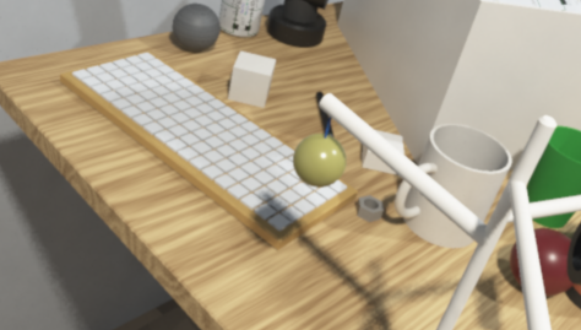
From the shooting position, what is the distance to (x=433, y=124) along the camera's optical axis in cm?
74.6

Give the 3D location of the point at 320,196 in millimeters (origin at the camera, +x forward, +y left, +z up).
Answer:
(665, -32, -33)

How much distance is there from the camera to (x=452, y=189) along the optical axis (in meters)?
0.625

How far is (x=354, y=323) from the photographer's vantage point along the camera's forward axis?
55.9 centimetres

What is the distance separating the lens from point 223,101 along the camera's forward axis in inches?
31.96

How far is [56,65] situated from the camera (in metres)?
0.801

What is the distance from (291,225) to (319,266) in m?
0.050

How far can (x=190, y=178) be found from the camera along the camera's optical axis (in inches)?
26.14

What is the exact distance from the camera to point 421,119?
2.547 feet

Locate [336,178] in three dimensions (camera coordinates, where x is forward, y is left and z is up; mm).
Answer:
(458, -33, -10)

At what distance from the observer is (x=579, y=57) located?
72.3 centimetres

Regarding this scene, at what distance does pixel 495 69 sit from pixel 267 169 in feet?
0.932

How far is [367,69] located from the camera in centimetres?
95.0

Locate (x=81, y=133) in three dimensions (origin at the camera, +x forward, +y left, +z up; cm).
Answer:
(70.1, 22.7, 3.5)

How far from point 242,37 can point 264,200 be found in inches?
15.76
